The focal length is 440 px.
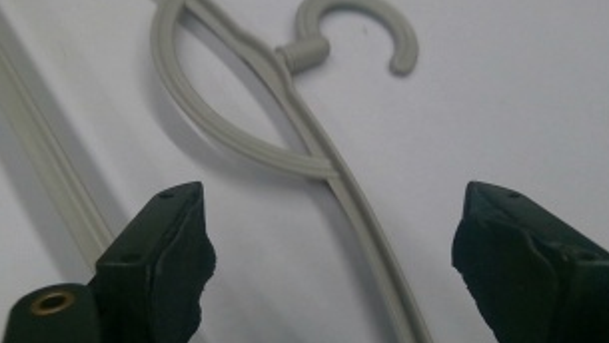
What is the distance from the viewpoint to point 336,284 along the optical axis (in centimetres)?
16.0

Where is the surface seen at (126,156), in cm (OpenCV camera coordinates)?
(-7.0, -0.6, 16.9)

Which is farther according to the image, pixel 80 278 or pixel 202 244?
pixel 80 278

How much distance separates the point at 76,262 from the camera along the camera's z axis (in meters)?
0.15

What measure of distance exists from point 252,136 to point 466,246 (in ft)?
0.35

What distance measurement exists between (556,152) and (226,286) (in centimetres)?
17.0

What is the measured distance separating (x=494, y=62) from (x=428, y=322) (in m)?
0.15

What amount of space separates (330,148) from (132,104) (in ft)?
0.28

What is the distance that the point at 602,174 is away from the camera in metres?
0.21

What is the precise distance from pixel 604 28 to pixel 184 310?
0.30 meters

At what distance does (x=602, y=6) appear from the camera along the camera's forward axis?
284 millimetres

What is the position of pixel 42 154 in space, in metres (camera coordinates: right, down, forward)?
(-0.100, -0.006, 0.163)

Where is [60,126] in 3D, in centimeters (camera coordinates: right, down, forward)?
(-9.7, -1.8, 17.0)

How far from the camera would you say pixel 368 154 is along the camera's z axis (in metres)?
0.19

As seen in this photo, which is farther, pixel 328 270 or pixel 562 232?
pixel 328 270

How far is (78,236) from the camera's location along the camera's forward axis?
0.493 ft

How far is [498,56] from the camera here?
0.791ft

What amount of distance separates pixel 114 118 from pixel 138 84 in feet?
0.07

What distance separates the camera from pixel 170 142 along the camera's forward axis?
6.93 inches

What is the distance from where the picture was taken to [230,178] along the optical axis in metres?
0.17

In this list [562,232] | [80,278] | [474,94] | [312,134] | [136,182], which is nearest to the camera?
[562,232]

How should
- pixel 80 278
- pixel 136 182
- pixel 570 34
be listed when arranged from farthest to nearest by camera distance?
pixel 570 34 > pixel 136 182 > pixel 80 278

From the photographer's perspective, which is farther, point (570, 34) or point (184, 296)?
point (570, 34)
